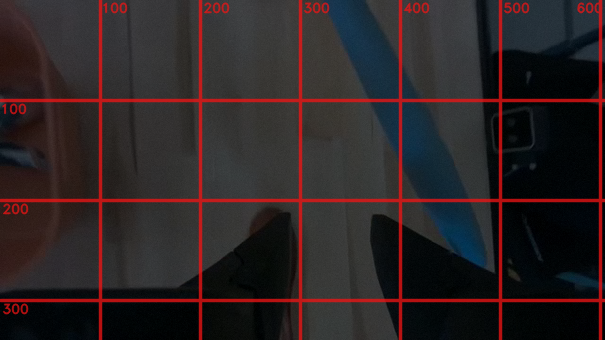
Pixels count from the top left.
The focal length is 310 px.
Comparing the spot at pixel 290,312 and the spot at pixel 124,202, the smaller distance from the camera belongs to the spot at pixel 124,202.
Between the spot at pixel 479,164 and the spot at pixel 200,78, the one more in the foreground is the spot at pixel 200,78.
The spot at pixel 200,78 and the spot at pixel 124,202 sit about 11.4 cm from each other.
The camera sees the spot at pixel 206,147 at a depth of 25.1 cm.
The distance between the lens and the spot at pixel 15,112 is 19.8 cm.
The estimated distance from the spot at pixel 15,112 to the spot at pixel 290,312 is 25.0 cm.
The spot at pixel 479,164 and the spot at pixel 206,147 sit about 30.0 cm from each other.
